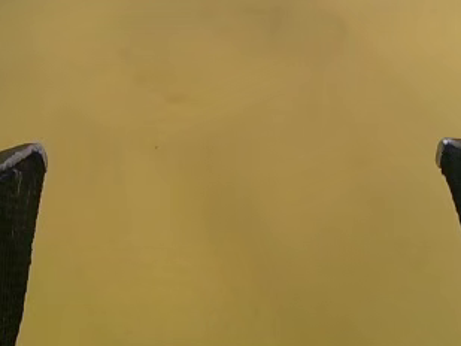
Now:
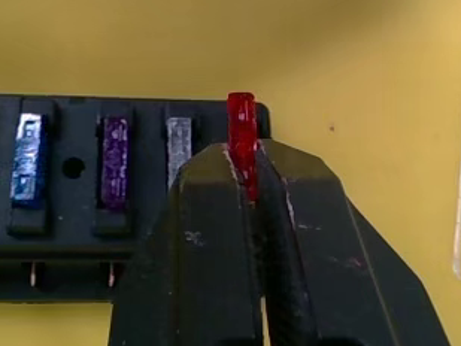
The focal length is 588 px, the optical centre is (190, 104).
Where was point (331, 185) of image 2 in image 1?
on the gripper
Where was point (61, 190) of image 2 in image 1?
out of view
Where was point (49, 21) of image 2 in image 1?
[182, 337]
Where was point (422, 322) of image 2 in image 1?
on the gripper
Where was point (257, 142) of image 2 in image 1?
on the gripper
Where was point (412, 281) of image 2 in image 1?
on the gripper
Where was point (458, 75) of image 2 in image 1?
out of view
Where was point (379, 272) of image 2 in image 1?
on the gripper
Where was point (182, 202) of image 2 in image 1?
on the gripper
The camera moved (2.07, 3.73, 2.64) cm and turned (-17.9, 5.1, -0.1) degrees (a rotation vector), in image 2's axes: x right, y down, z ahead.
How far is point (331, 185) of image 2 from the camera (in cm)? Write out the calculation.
Same point in image 1: it moves with the camera, so can't triangulate
Depth by eye ≈ 7.7 cm
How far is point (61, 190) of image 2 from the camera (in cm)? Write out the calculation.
Same point in image 1: out of view, so can't triangulate
Depth by eye ≈ 12.7 cm
